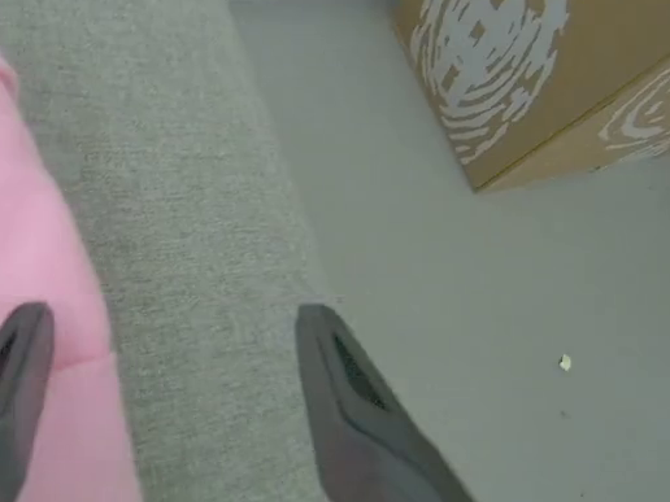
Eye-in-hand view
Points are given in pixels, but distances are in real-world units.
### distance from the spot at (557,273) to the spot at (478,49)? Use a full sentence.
The distance from the spot at (557,273) to the spot at (478,49) is 26.7 cm.

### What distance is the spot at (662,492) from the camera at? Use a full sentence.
The range from the camera to the spot at (662,492) is 74.7 cm.

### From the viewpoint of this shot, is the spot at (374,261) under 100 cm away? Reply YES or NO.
YES

